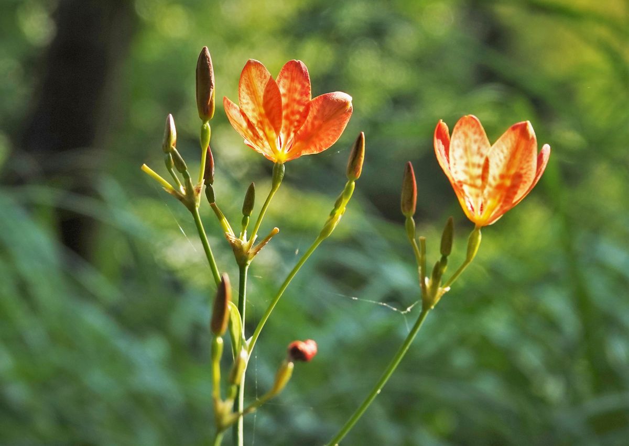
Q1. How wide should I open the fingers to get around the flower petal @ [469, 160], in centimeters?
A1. 1.0 centimeters

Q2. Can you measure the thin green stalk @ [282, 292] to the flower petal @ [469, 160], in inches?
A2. 2.8 inches

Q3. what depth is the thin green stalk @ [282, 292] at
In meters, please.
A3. 0.272 meters

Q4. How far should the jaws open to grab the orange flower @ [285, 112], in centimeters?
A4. 3.5 centimeters

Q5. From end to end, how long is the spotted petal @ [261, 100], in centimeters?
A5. 2.7 centimeters

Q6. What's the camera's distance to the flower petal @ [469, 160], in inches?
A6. 11.9 inches

